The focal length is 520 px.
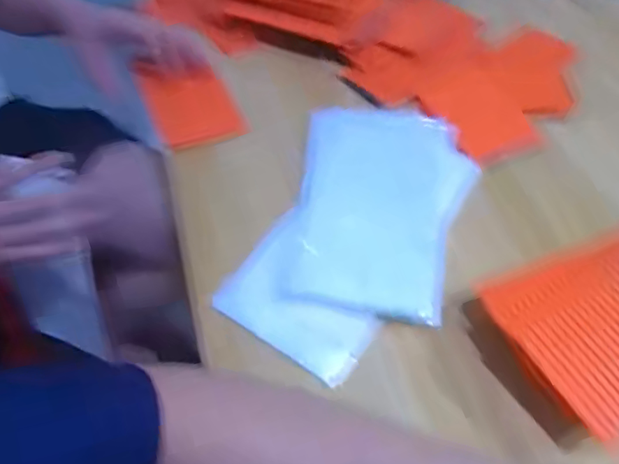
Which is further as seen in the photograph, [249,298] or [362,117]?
[362,117]

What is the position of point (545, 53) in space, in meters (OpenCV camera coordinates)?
(0.328, -0.248, 0.721)

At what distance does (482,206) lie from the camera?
571 millimetres

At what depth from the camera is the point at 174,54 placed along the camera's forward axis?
0.659 m

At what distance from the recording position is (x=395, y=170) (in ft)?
1.715

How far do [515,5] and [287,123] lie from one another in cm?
66.7

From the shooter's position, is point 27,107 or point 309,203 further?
point 27,107

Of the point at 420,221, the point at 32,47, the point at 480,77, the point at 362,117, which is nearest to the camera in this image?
the point at 420,221

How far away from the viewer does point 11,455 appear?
0.254 metres

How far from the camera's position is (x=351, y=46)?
697mm

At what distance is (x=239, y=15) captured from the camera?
0.707 meters

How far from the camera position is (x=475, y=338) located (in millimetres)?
452

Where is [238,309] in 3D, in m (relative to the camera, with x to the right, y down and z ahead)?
(-0.061, 0.066, 0.445)

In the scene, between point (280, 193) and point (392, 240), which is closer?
point (392, 240)

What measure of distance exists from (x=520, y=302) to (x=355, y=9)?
0.454 metres

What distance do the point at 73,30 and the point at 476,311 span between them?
618 mm

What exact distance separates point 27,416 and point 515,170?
0.506 meters

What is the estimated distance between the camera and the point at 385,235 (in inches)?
19.30

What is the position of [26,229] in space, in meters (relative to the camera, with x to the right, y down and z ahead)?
(-0.262, -0.002, 0.481)

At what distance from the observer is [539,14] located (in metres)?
1.048

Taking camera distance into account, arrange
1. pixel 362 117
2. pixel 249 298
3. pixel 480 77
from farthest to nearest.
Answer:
pixel 480 77, pixel 362 117, pixel 249 298

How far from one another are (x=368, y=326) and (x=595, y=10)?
930mm

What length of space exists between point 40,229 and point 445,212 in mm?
389
